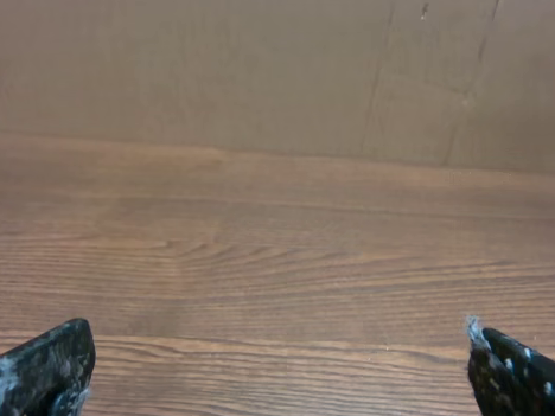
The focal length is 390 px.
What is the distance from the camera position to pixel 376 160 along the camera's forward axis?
24.52 inches

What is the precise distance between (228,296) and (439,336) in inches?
7.13

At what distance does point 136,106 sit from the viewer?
58.6 centimetres

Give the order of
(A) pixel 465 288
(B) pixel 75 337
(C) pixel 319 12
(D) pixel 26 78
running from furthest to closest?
1. (D) pixel 26 78
2. (C) pixel 319 12
3. (A) pixel 465 288
4. (B) pixel 75 337

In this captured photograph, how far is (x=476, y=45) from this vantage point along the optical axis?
1.784 feet

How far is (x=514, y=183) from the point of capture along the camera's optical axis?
59.5cm

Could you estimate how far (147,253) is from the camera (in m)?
0.379

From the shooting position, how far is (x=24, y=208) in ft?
1.407

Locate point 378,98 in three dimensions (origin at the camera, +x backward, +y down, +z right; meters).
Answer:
(-0.583, -0.166, 0.155)

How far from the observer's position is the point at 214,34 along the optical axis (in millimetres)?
537

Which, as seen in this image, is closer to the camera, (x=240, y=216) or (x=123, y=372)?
(x=123, y=372)

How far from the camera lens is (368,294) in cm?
35.3

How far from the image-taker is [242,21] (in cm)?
52.9

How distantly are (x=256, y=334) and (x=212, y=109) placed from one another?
1.274 ft

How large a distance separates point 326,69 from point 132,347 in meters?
0.449

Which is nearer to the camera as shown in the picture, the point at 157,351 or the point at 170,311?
the point at 157,351

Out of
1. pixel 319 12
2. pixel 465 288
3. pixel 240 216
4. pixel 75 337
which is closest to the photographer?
pixel 75 337

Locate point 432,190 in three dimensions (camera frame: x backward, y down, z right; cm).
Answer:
(-55.0, -2.6, 22.4)

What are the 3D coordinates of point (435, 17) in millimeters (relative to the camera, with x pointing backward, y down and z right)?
(-525, -266, 220)

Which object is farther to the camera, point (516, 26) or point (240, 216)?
point (516, 26)

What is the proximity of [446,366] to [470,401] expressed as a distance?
0.095ft

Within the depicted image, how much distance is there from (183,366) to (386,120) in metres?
0.473

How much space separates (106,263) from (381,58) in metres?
0.453
